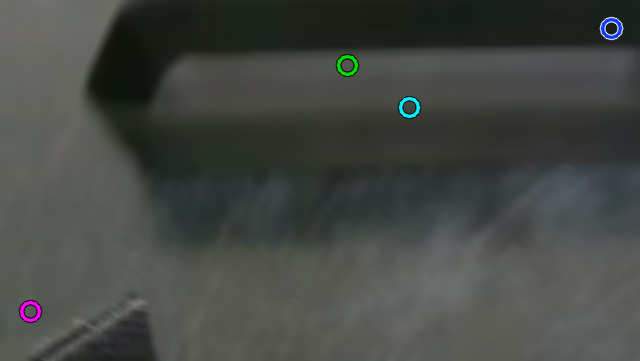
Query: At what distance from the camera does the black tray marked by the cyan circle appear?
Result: I'd say 0.279 m.
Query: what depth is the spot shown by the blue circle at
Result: It's about 0.321 m away.
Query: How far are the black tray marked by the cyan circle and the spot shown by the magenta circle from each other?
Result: It's about 0.163 m.
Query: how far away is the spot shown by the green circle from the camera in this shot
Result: Close to 0.352 m.
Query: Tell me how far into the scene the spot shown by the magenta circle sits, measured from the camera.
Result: About 0.276 m from the camera.
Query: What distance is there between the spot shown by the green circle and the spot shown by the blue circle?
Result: Best guess: 0.138 m.
